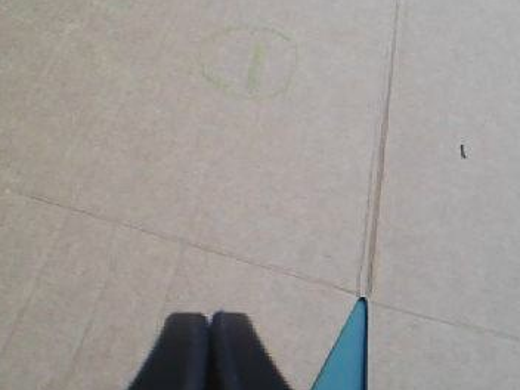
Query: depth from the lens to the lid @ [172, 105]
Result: 31.3 centimeters
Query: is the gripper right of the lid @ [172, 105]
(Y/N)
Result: Y
